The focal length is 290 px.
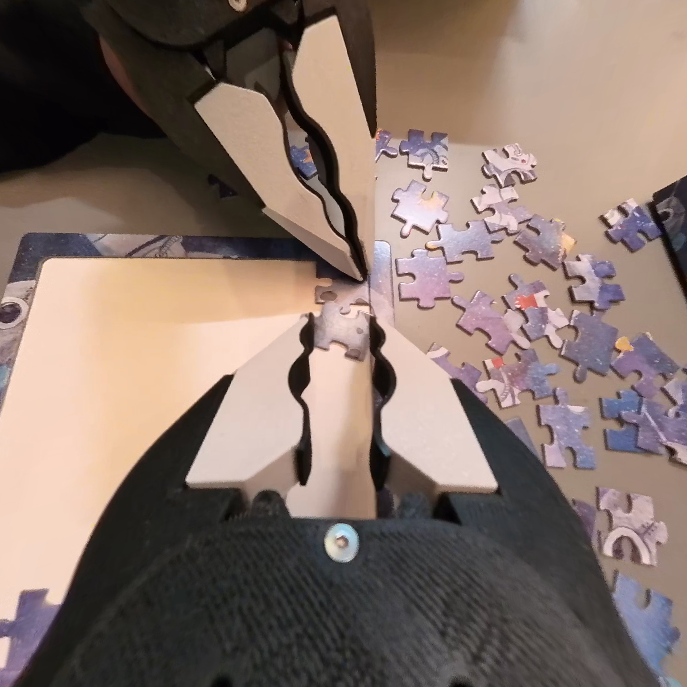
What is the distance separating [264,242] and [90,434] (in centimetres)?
13.6

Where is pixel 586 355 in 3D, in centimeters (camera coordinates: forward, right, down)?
(16.6, 14.0, 0.7)

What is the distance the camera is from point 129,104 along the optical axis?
169mm

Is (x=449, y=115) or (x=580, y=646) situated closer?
(x=580, y=646)

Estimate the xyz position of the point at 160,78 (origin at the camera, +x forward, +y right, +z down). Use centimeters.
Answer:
(10.1, -6.4, -9.3)

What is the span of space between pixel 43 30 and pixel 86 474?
21.8 cm

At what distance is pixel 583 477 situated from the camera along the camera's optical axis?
151 mm

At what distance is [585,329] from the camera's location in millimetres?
170

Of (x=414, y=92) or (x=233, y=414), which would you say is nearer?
(x=233, y=414)

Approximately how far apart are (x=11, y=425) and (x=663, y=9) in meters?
0.56

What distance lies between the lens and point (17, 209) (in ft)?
0.57

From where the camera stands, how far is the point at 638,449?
0.506 feet

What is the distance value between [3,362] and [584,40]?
0.46 metres

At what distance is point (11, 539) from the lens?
0.13 m

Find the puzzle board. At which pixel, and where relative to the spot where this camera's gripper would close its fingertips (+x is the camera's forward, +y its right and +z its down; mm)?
(111, 243), offset (17, -137, -44)

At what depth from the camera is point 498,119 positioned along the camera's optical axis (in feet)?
0.69

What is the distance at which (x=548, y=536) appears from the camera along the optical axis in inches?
2.15

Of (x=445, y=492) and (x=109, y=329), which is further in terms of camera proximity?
(x=109, y=329)
